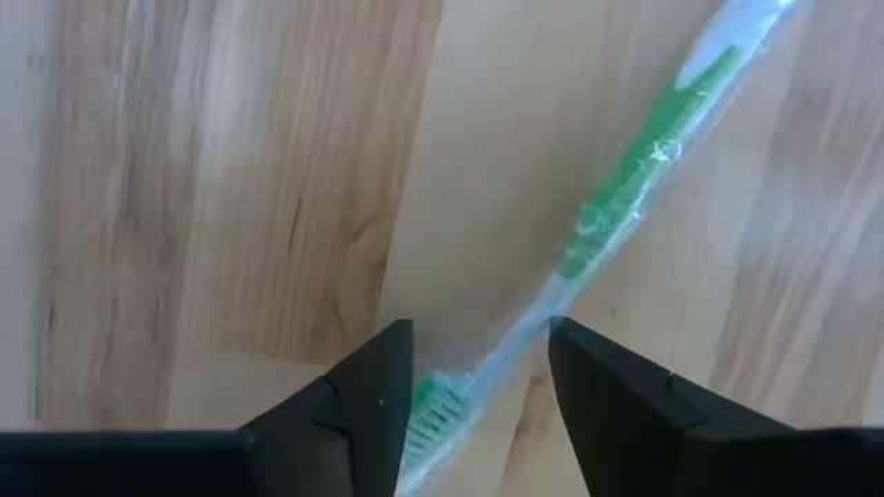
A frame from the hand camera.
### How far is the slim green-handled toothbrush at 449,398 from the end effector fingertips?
About 2.1 cm

